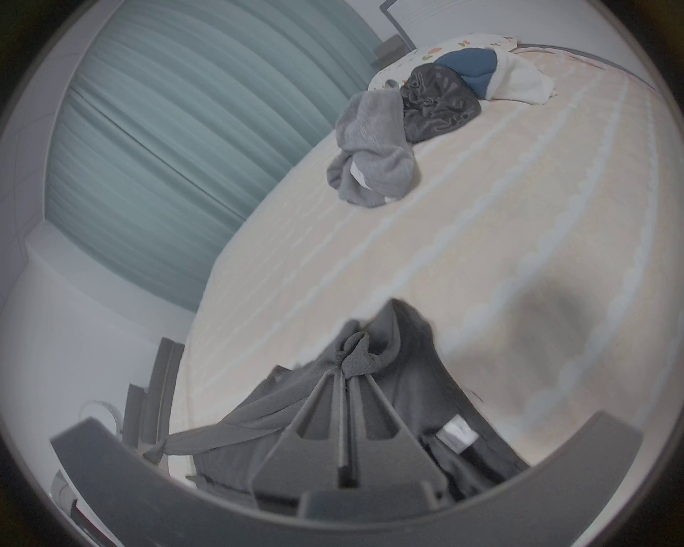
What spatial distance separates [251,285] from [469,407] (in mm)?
462

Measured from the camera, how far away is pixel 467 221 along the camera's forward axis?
0.154 meters

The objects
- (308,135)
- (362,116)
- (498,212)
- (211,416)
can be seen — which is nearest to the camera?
(498,212)

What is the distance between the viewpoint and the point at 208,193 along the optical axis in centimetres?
116.9

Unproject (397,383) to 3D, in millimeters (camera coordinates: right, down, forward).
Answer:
(40, 79, 118)

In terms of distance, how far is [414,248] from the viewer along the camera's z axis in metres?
0.182

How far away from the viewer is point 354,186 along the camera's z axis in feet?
0.896

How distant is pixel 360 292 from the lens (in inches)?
7.89

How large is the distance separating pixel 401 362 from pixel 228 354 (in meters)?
0.388

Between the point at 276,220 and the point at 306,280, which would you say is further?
the point at 276,220

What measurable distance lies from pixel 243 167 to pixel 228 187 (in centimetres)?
19.7

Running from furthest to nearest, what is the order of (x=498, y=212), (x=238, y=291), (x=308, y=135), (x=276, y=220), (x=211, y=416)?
(x=308, y=135) > (x=276, y=220) > (x=238, y=291) > (x=211, y=416) > (x=498, y=212)

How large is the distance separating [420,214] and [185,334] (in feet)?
8.710

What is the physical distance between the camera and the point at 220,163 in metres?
1.056

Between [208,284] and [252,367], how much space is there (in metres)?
1.026

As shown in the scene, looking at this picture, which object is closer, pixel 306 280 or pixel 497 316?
pixel 497 316

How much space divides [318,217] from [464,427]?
375 mm

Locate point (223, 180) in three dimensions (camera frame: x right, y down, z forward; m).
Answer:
(-0.882, -0.700, 1.144)

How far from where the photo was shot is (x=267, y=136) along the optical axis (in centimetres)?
103.3

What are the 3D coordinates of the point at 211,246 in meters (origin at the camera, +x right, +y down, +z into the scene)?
(-1.193, -0.249, 1.475)

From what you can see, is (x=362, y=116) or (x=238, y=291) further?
(x=238, y=291)

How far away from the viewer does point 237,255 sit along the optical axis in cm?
74.9

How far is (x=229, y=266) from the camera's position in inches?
30.19
